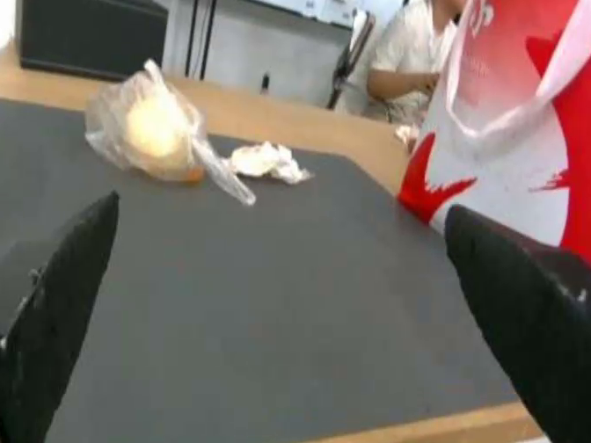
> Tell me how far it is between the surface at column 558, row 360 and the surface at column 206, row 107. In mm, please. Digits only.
629
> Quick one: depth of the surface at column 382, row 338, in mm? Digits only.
328
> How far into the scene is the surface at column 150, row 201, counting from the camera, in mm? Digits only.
366
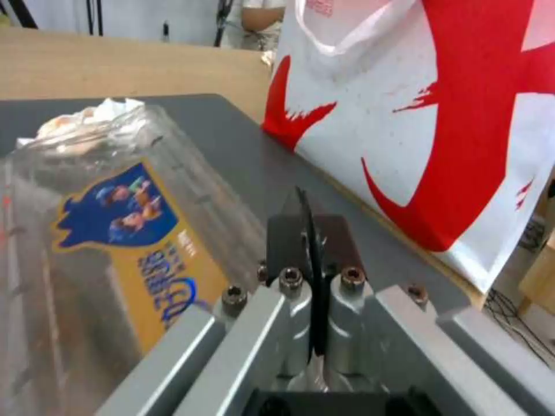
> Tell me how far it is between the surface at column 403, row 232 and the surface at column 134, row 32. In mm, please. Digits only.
3000
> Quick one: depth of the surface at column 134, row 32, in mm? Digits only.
2583
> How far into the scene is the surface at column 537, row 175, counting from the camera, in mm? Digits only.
200
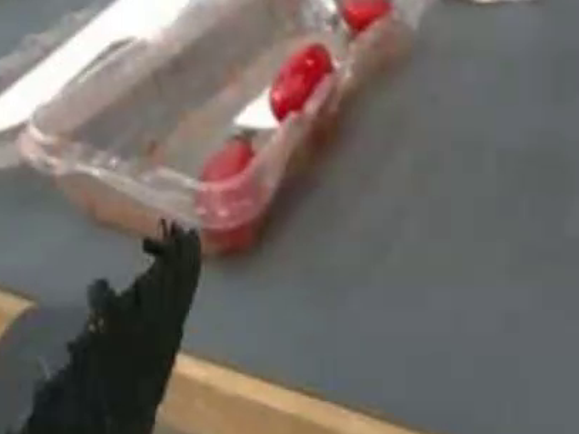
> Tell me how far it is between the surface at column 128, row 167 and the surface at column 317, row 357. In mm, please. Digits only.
89
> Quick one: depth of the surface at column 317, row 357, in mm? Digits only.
244
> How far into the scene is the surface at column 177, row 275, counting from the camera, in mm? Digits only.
118
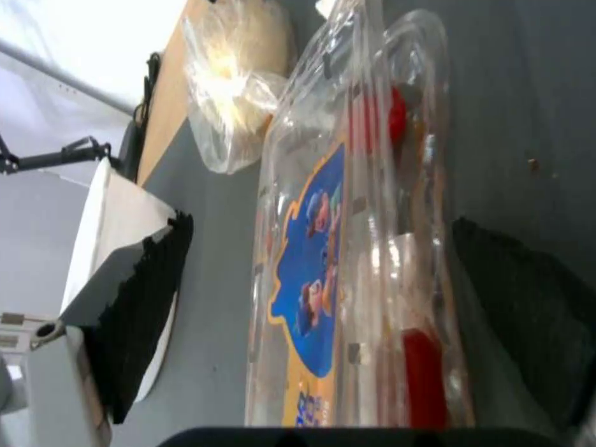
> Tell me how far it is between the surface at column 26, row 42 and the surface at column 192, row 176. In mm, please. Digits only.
685
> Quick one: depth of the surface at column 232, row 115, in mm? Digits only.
237
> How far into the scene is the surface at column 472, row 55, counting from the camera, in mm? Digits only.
139
